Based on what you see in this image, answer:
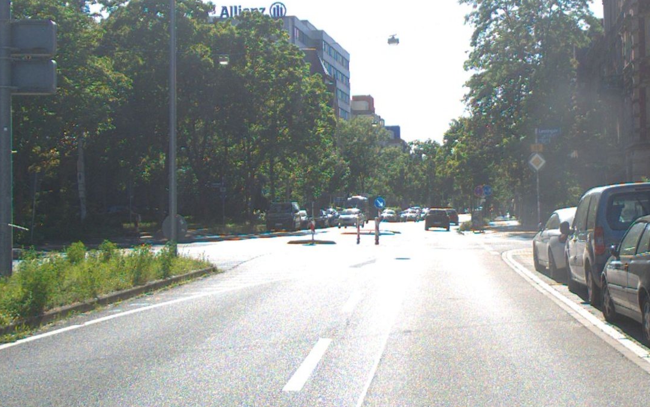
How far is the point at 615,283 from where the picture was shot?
12399mm

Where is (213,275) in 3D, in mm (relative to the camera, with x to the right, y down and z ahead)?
(-2388, 1483, 21165)

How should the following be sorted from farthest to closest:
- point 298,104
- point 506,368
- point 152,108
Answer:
1. point 298,104
2. point 152,108
3. point 506,368

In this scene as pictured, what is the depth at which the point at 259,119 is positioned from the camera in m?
67.7

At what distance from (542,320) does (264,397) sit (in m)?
6.02

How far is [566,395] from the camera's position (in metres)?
7.92

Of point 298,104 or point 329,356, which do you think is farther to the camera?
point 298,104

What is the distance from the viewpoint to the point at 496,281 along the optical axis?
773 inches

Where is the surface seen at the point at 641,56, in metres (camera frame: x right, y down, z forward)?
(16.76, -7.43, 49.94)

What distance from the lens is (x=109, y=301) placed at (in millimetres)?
14879

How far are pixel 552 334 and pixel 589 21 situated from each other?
6136 cm

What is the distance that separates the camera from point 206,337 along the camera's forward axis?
1144 centimetres

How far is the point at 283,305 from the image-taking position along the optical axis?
15113mm

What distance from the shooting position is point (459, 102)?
79.0 m

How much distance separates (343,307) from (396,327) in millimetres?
2336

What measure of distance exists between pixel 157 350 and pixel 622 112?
50821 millimetres

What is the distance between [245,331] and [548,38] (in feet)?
200

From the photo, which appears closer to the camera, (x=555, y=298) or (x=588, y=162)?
(x=555, y=298)

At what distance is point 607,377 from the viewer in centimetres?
865

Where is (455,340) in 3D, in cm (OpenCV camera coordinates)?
(151, 152, 1117)

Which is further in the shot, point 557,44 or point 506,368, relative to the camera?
point 557,44

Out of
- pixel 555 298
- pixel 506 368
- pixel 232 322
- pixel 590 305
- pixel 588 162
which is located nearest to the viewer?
pixel 506 368

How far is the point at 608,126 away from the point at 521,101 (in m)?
7.35
